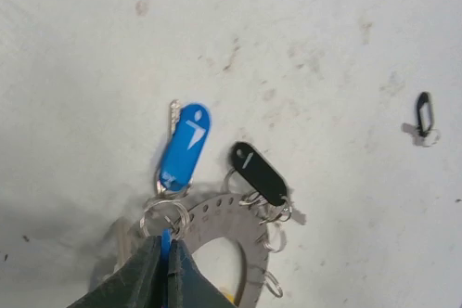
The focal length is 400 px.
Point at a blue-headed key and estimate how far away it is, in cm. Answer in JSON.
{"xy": [186, 143], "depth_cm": 21.1}
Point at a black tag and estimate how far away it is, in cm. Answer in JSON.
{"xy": [252, 166], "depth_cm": 24.3}
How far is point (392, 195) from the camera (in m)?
0.391
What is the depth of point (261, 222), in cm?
25.4
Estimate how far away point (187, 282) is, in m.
0.097
